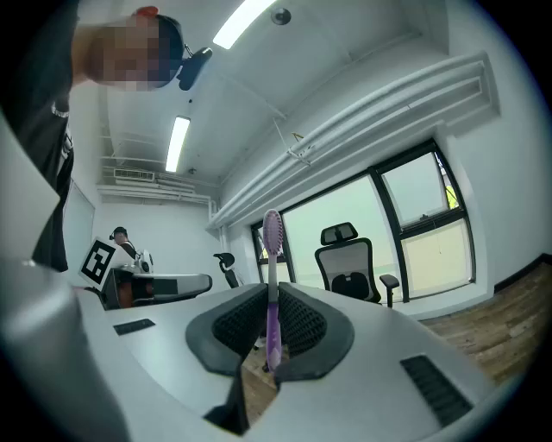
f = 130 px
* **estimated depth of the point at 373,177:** 53.2in
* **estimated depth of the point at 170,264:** 91.7in
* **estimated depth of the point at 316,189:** 69.8in
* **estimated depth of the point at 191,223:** 116.1in
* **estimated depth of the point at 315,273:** 78.2in
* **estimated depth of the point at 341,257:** 43.5in
